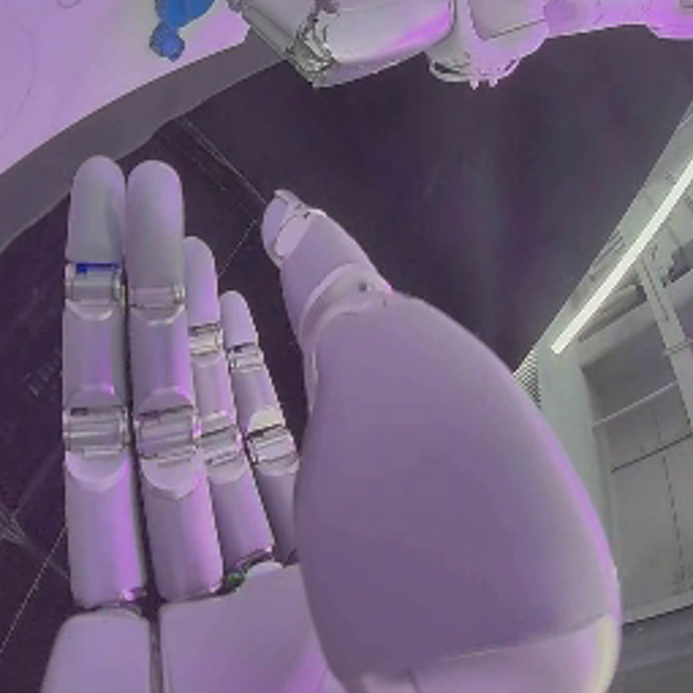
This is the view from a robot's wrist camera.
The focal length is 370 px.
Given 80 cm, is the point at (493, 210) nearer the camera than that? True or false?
False
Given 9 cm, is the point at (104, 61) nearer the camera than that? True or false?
False
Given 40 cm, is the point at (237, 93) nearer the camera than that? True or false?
False
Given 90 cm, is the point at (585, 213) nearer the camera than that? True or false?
False
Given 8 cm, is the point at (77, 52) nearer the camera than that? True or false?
False
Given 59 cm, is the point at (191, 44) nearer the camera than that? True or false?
True
